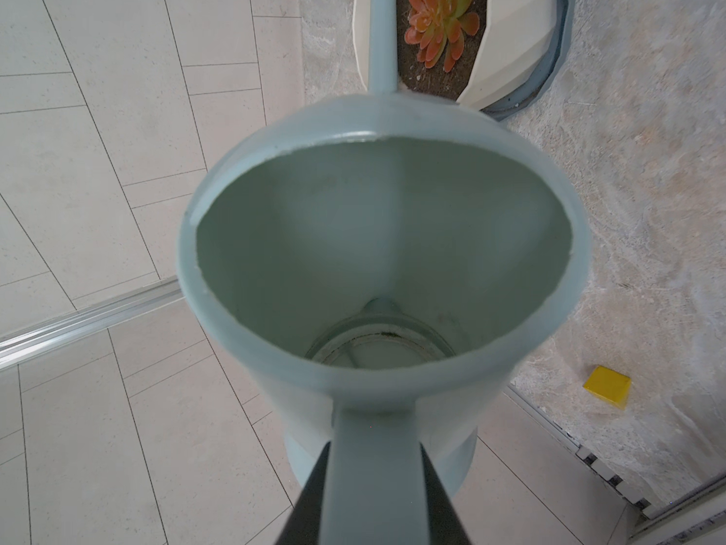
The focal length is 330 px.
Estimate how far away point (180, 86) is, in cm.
51.3
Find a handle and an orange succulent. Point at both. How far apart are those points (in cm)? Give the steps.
Handle: at (375, 509), depth: about 4.8 cm
Orange succulent: at (440, 0), depth: about 23.9 cm
Gap across the image: about 22.1 cm
Depth gap = 23.9 - 4.8 = 19.1 cm
Straight-line distance = sqrt(gap across the image^2 + depth gap^2) = sqrt(22.1^2 + 19.1^2) = 29.2 cm
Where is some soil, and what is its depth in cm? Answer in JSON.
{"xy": [433, 81], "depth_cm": 28.4}
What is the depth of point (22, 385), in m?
0.479
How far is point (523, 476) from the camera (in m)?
0.428
